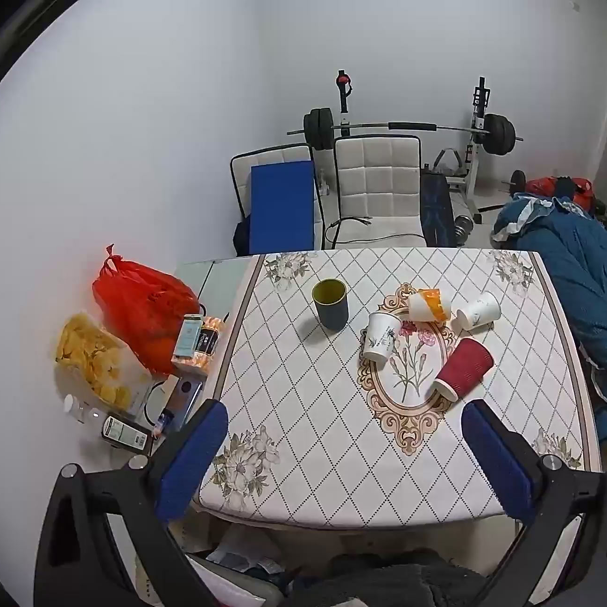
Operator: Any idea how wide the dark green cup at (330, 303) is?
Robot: 6.6 cm
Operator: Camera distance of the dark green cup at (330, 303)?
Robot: 55.6 cm
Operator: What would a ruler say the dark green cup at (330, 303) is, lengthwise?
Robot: 11.6 cm
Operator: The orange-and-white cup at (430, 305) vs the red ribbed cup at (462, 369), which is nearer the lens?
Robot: the red ribbed cup
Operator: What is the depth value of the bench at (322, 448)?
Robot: 48.7 cm
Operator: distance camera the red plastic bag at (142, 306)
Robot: 53.7 cm
